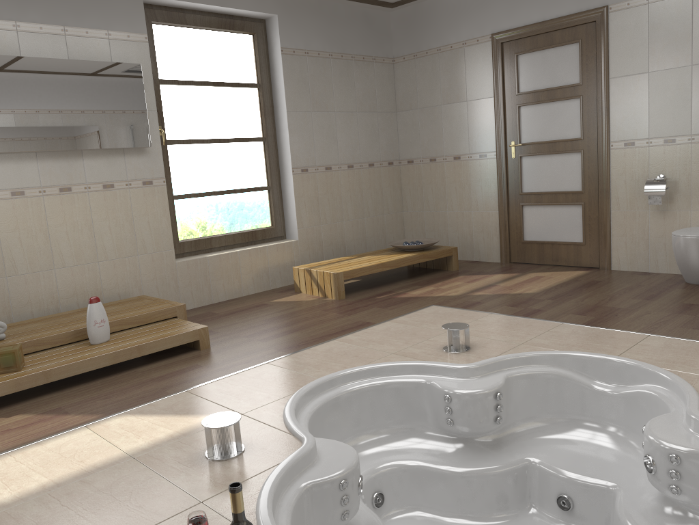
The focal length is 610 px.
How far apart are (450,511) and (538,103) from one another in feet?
12.4

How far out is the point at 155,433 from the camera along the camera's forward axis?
100 inches

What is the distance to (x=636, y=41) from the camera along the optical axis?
15.4 feet

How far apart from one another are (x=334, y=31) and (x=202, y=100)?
157cm

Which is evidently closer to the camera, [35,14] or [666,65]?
[35,14]

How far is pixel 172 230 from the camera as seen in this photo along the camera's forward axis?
4.95 meters

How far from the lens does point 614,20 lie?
4.79 metres

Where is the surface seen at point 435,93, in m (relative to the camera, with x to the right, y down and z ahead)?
(0.87, -1.70, 6.12)

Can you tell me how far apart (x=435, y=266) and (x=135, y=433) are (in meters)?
3.78

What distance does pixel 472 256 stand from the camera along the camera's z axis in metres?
6.13

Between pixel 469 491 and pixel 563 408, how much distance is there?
2.18 ft

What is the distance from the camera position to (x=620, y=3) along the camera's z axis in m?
4.73

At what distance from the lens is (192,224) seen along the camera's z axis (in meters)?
5.10

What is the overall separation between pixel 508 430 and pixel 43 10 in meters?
3.92

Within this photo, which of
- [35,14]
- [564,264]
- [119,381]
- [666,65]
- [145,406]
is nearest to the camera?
[145,406]

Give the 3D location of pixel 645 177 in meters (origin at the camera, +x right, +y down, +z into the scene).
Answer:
(2.35, -0.68, 4.82)

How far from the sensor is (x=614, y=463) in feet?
9.08

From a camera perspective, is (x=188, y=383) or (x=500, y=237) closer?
(x=188, y=383)

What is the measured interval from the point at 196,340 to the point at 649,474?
2.51 meters

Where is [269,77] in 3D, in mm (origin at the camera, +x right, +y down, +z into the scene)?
(-730, -1696, 5560)

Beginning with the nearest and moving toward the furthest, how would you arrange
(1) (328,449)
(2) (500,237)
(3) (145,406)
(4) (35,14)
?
(1) (328,449) → (3) (145,406) → (4) (35,14) → (2) (500,237)

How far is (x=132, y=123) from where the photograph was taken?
4.41 metres

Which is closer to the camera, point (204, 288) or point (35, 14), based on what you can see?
point (35, 14)
